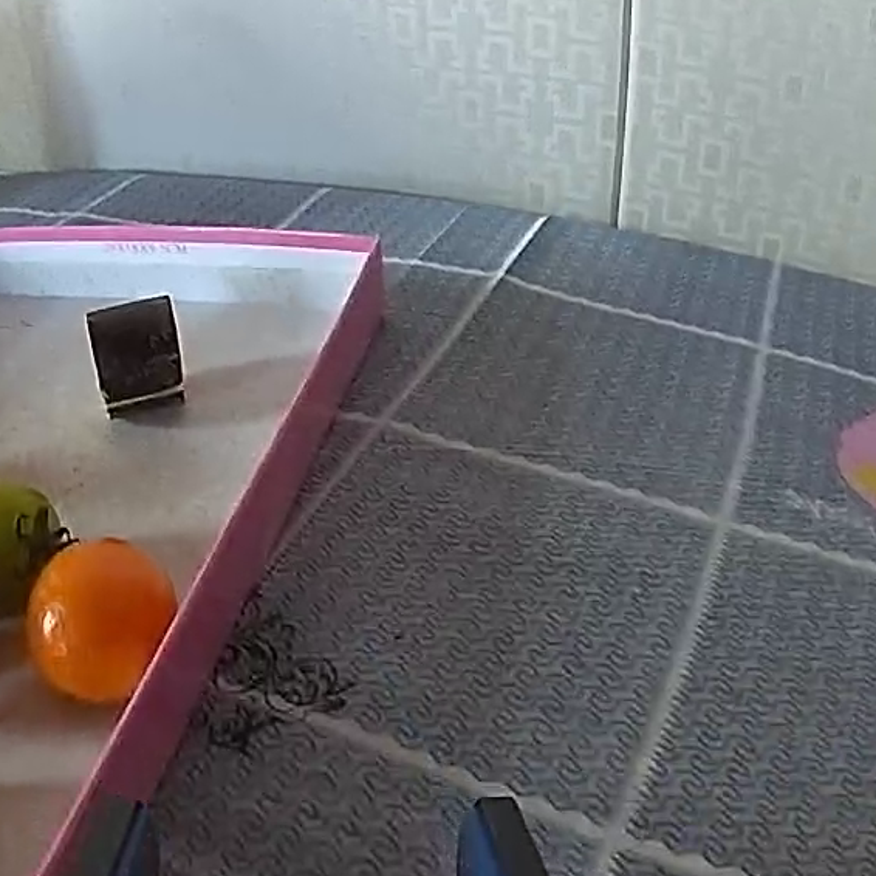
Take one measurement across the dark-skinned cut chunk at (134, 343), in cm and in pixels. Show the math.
Real size ~ 3.2 cm
Edge pixels: (128, 301), (145, 407)
Apparent size = sqrt((145 - 128)**2 + (407 - 301)**2) = 107 px
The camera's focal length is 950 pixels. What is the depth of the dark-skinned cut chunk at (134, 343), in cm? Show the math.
Distance from the camera = focal length * real size / apparent size = 950 * 3.2 / 107 = 28.4 cm
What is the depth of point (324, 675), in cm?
21.2
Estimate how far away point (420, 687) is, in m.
0.208
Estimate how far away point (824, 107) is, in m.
0.309
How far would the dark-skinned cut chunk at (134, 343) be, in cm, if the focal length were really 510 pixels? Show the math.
Distance from the camera = focal length * real size / apparent size = 510 * 3.2 / 107 = 15.3 cm
